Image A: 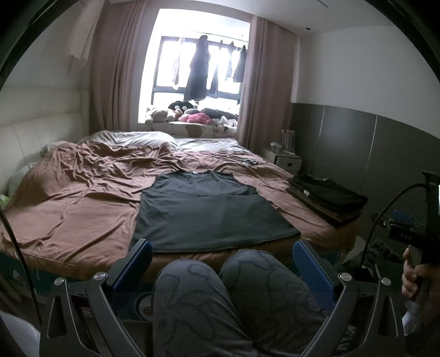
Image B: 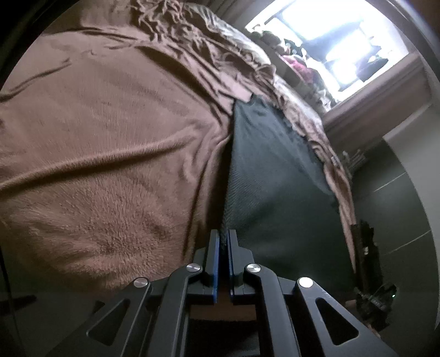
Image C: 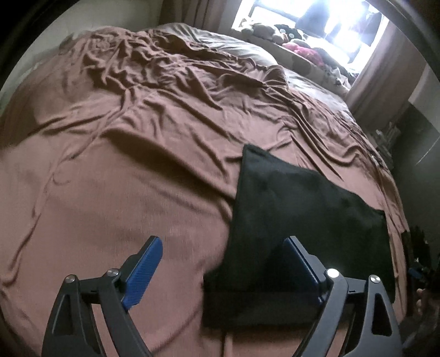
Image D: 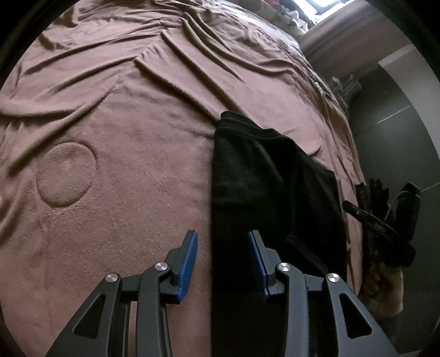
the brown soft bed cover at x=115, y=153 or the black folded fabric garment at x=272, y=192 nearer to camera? The brown soft bed cover.
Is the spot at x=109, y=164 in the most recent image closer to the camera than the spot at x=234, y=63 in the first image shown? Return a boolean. True
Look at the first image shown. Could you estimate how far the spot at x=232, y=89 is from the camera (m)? 2.38 m.
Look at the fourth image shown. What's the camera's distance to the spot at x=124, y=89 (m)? 0.12 m.
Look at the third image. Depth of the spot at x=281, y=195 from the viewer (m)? 0.25 m.
